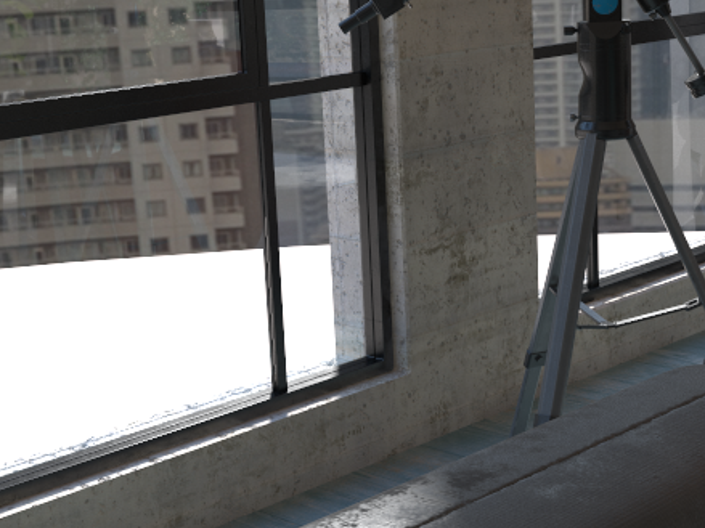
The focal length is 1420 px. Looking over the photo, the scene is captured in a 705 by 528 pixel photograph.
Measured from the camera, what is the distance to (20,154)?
7.92 ft

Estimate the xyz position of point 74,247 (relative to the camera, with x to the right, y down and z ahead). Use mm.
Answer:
(-496, -29, 2518)

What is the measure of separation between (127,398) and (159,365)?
0.09 m

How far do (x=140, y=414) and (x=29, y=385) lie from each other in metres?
0.26

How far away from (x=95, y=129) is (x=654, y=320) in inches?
71.1

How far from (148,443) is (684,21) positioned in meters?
1.98

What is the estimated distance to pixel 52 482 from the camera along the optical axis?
251 cm

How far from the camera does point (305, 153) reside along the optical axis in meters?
2.90

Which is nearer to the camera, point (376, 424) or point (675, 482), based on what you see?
point (675, 482)

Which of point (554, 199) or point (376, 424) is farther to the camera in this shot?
point (554, 199)

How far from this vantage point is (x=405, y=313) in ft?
10.1

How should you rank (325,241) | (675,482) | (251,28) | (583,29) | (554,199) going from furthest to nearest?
(554,199) > (325,241) > (251,28) > (583,29) > (675,482)

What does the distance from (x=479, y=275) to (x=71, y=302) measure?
3.46 feet

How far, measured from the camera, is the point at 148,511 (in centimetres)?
262

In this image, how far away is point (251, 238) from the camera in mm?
2818

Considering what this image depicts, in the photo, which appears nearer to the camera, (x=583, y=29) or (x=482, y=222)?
(x=583, y=29)

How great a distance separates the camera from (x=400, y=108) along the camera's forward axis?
2979 mm

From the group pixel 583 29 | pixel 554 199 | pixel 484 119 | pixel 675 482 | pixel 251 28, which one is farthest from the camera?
pixel 554 199

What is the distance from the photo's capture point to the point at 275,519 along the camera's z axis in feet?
9.09

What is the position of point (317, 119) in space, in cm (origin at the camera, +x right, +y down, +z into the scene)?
(-7, -30, 291)

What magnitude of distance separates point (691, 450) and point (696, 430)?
0.04 meters

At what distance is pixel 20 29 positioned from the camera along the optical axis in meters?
2.38

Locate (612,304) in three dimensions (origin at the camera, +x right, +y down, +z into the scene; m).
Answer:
(0.65, 0.10, 3.62)
